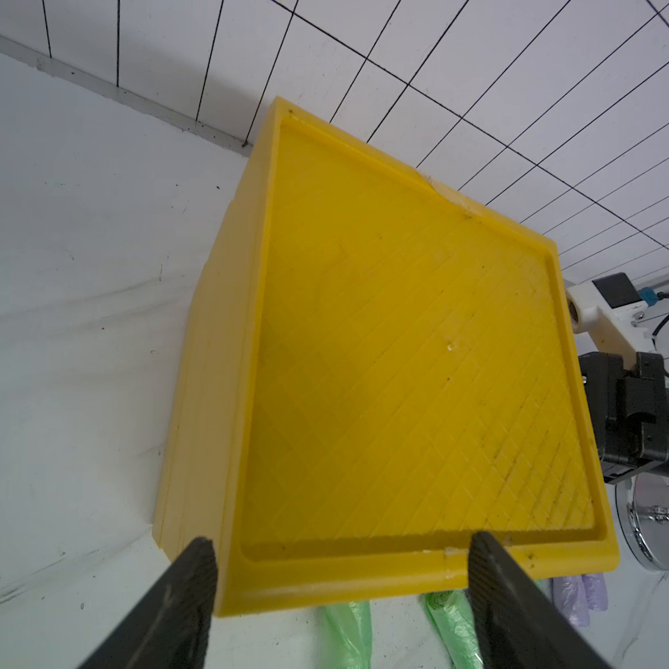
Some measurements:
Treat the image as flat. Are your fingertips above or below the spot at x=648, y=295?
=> In the image, the fingertips are below the spot at x=648, y=295.
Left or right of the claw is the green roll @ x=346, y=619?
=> In this image, the green roll @ x=346, y=619 sits on the gripper's right.
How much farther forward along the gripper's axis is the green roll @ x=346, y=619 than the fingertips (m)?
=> The along-axis distance from the fingertips to the green roll @ x=346, y=619 works out to 0.110 m.
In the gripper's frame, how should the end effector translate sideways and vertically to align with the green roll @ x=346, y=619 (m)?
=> The sideways and vertical offset from the gripper's axis to the green roll @ x=346, y=619 is 0.011 m right and 0.237 m down.
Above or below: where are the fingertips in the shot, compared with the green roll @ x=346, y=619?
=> The fingertips appear above the green roll @ x=346, y=619 in the shot.
